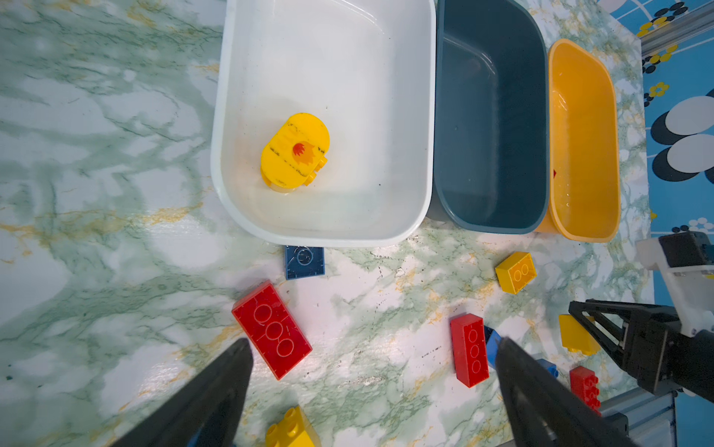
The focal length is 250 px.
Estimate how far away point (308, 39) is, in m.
0.243
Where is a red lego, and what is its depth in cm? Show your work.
Pixel: (264, 317)
Endpoints: (249, 294), (296, 364)
Size in the image = √((296 - 249)² + (364 - 294)²) = 84 px
Physical size ≈ 6.6 cm
Distance = focal length · physical size / size in the image = 250 · 6.6 / 84 = 19.6 cm
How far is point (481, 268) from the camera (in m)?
0.325
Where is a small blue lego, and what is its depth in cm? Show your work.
Pixel: (303, 258)
Endpoints: (285, 262), (324, 262)
Size in the image = 324 - 285 = 39 px
Physical size ≈ 3.2 cm
Distance = focal length · physical size / size in the image = 250 · 3.2 / 39 = 20.5 cm
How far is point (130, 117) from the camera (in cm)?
18.6
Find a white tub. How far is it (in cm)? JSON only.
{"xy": [335, 59], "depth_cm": 25.4}
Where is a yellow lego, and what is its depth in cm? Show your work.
Pixel: (517, 273)
Endpoints: (500, 285), (532, 259)
Size in the image = √((532 - 500)² + (285 - 259)²) = 41 px
Physical size ≈ 5.4 cm
Distance = focal length · physical size / size in the image = 250 · 5.4 / 41 = 32.9 cm
